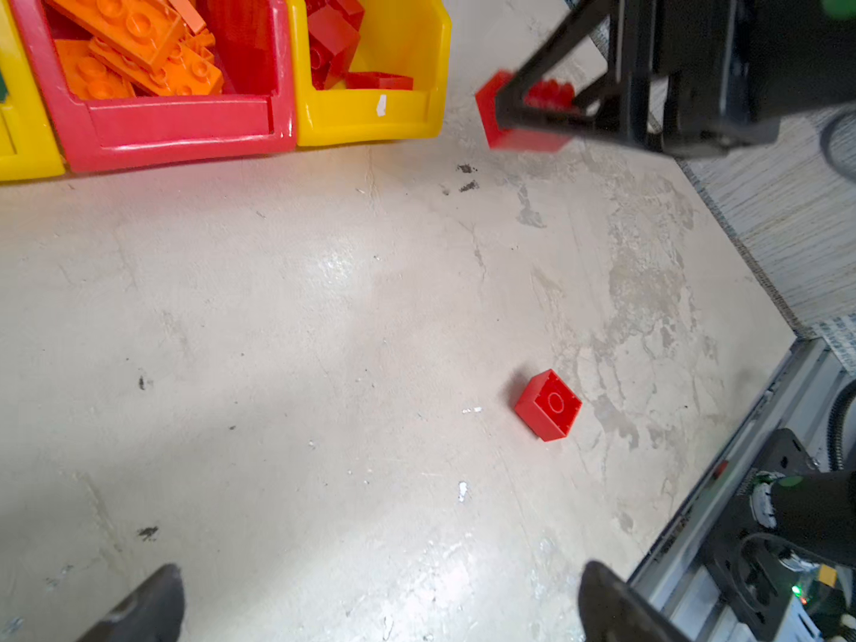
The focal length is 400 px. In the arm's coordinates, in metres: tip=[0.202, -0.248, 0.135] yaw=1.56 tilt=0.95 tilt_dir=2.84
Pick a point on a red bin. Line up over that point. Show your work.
Red bin: at (116, 133)
Where the gripper would land: (283, 563)
Error right in the image ~ -0.104 m
Error up in the image ~ 0.181 m
Image right, in the arm's axes = (cos(yaw), sin(yaw)) = (cos(1.56), sin(1.56)) = (0.011, 1.000)
Image up, in the arm's axes = (-sin(yaw), cos(yaw)) = (-1.000, 0.011)
Move = error right * image right + error up * image up = -0.104 * (0.011, 1.000) + 0.181 * (-1.000, 0.011) = (-0.182, -0.102) m
New position = tip + move = (0.202, -0.248) + (-0.182, -0.102) = (0.020, -0.350) m
Length of the move = sqrt((-0.182)**2 + (-0.102)**2) = 0.209 m
Lined up already (within 0.02 m)? 0.209 >= 0.02, so no
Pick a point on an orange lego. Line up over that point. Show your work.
Orange lego: at (140, 26)
Where the gripper would land: (283, 563)
Error right in the image ~ -0.107 m
Error up in the image ~ 0.247 m
Image right, in the arm's axes = (cos(yaw), sin(yaw)) = (cos(1.56), sin(1.56)) = (0.011, 1.000)
Image up, in the arm's axes = (-sin(yaw), cos(yaw)) = (-1.000, 0.011)
Move = error right * image right + error up * image up = -0.107 * (0.011, 1.000) + 0.247 * (-1.000, 0.011) = (-0.248, -0.104) m
New position = tip + move = (0.202, -0.248) + (-0.248, -0.104) = (-0.046, -0.352) m
Length of the move = sqrt((-0.248)**2 + (-0.104)**2) = 0.269 m
Lined up already (within 0.02 m)? 0.269 >= 0.02, so no
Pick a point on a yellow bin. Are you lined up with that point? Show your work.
Yellow bin: at (405, 33)
Where the gripper would land: (283, 563)
Error right in the image ~ 0.050 m
Error up in the image ~ 0.329 m
Image right, in the arm's axes = (cos(yaw), sin(yaw)) = (cos(1.56), sin(1.56)) = (0.011, 1.000)
Image up, in the arm's axes = (-sin(yaw), cos(yaw)) = (-1.000, 0.011)
Move = error right * image right + error up * image up = 0.050 * (0.011, 1.000) + 0.329 * (-1.000, 0.011) = (-0.328, 0.054) m
New position = tip + move = (0.202, -0.248) + (-0.328, 0.054) = (-0.126, -0.194) m
Length of the move = sqrt((-0.328)**2 + 0.054**2) = 0.332 m
Lined up (within 0.02 m)? 0.332 >= 0.02, so no
